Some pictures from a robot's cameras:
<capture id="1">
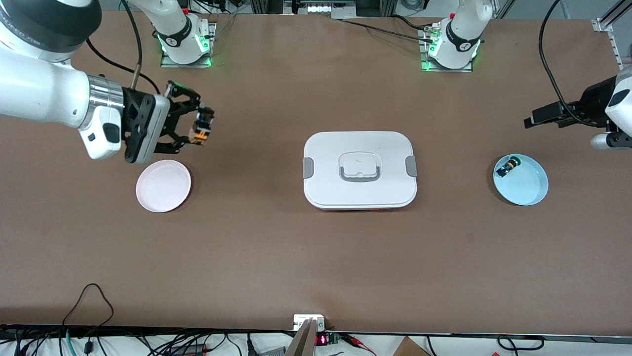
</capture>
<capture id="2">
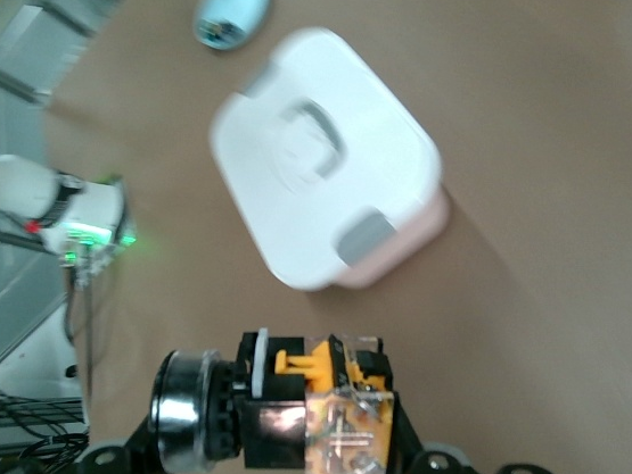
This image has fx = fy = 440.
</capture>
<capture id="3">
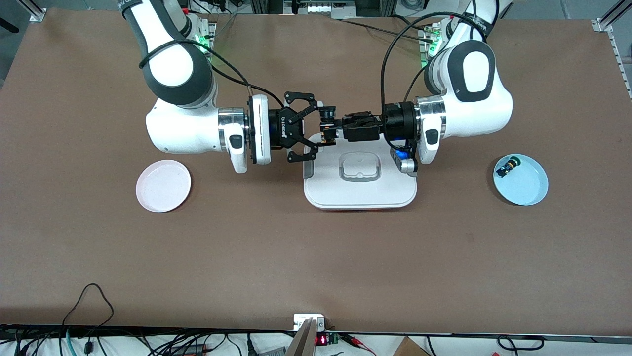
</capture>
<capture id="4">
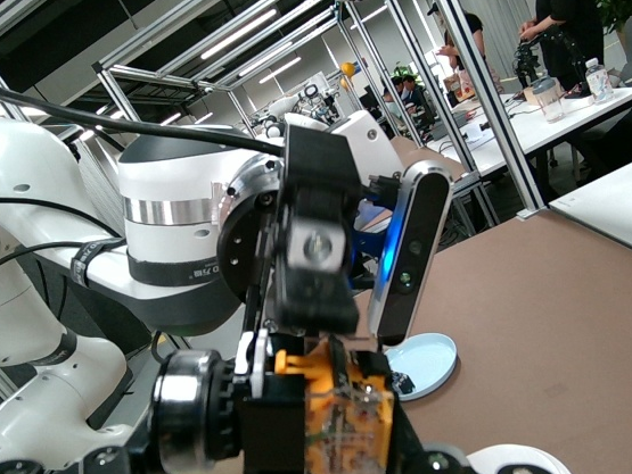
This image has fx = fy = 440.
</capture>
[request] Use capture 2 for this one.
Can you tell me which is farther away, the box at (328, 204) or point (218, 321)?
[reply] point (218, 321)
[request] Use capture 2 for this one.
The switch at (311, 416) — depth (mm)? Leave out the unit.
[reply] 111
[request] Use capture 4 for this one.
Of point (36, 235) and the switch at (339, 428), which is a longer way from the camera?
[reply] point (36, 235)
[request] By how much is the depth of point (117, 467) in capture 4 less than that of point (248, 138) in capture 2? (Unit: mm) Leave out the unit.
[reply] 516
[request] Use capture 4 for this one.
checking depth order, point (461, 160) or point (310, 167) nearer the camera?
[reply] point (310, 167)
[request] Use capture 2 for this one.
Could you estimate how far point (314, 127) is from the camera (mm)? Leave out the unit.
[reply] 562
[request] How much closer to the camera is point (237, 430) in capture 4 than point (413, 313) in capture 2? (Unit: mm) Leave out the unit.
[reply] 466
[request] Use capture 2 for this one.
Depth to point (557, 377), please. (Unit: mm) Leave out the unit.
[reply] 475
